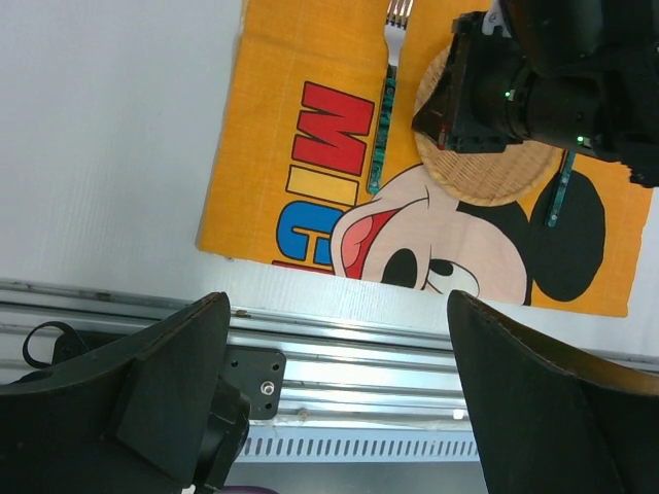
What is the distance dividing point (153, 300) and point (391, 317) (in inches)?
9.50

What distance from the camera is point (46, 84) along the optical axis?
31.9 cm

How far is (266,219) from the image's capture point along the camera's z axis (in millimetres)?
383

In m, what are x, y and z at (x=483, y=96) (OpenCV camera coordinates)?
(0.107, -0.109, 0.288)

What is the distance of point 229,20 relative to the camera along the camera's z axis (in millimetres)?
354

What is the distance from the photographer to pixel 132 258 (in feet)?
1.160

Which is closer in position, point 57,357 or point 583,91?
point 583,91

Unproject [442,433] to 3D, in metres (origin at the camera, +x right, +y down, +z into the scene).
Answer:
(0.129, 0.223, 0.478)

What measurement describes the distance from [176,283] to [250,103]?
17.8cm

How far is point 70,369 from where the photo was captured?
0.251 ft

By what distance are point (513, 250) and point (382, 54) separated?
27.0 cm

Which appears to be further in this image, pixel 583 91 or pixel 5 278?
pixel 5 278

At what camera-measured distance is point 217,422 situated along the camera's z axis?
25.6 cm

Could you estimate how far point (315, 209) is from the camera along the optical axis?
398mm

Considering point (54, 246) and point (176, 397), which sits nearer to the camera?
point (176, 397)

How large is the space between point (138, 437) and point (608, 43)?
0.791 ft

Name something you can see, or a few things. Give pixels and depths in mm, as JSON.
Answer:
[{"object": "mat", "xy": [299, 50], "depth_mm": 374}]

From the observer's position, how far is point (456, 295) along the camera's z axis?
14.0cm
